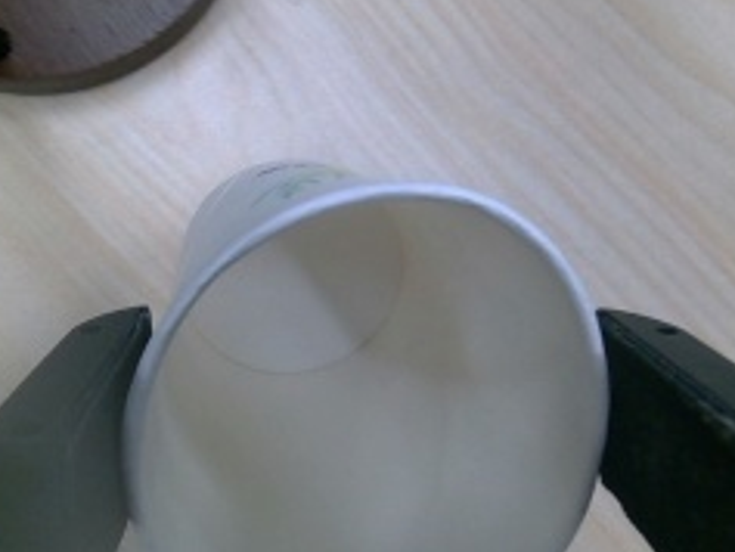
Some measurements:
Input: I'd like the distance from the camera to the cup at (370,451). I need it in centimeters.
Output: 13.1 cm
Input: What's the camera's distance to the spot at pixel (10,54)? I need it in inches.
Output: 6.1 in
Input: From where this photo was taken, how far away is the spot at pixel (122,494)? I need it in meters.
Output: 0.077 m
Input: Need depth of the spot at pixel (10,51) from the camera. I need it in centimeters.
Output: 15.6 cm
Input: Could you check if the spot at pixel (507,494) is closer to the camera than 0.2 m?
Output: yes
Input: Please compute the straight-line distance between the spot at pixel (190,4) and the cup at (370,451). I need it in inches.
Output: 4.4 in
